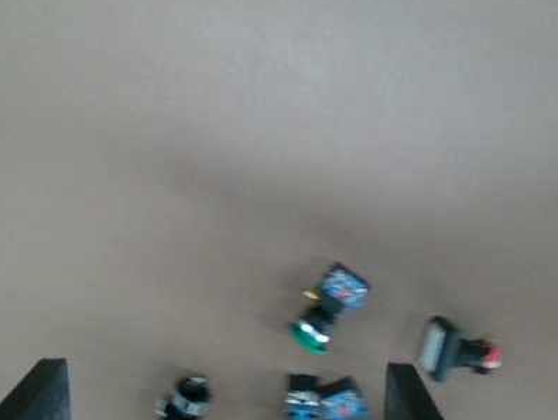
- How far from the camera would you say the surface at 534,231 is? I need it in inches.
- It's roughly 19.5 in from the lens.
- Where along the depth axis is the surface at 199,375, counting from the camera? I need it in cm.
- Roughly 53.5 cm from the viewpoint.
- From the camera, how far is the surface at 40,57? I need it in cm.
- That's 48.7 cm.
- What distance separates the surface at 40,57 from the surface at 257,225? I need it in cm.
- 25.2 cm or so.
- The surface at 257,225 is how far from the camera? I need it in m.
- It's about 0.506 m away.
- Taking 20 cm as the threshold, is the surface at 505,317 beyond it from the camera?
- Yes.
